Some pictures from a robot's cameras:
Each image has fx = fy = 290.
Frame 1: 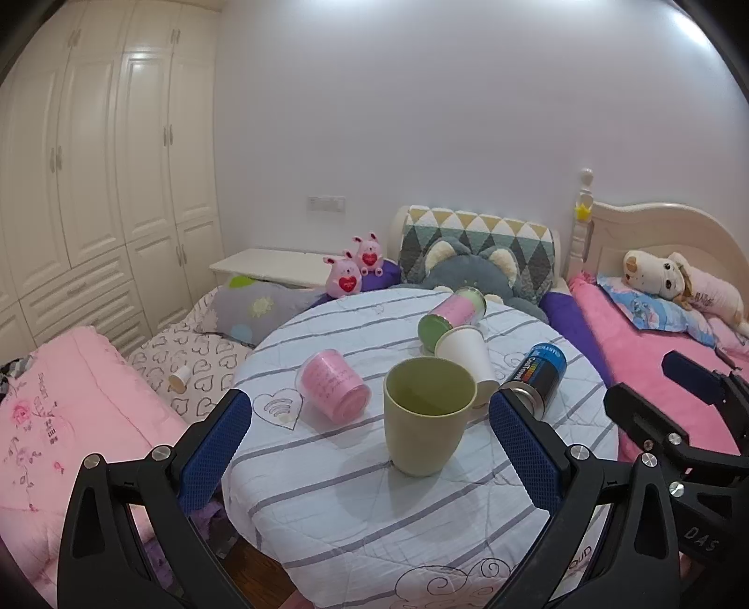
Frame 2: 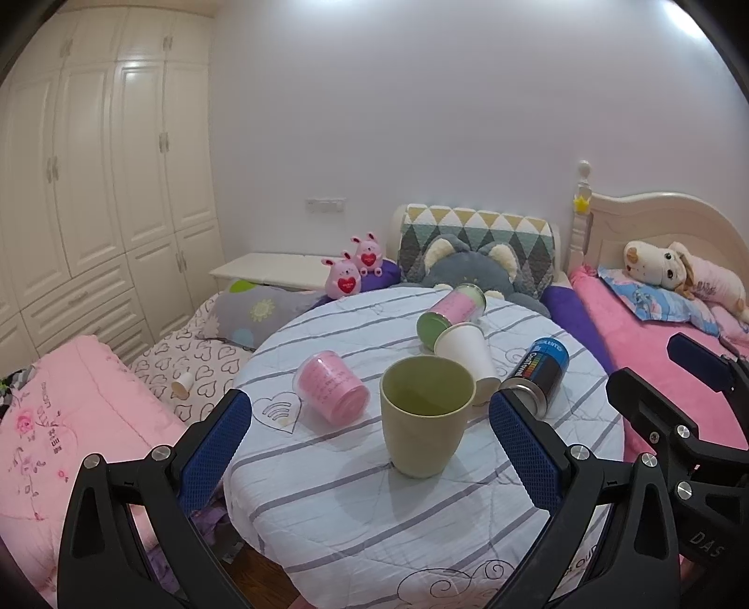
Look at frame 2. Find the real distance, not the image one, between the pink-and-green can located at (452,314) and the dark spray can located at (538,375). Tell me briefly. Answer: ~0.160 meters
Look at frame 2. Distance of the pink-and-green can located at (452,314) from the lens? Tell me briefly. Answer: 0.396 meters or so.
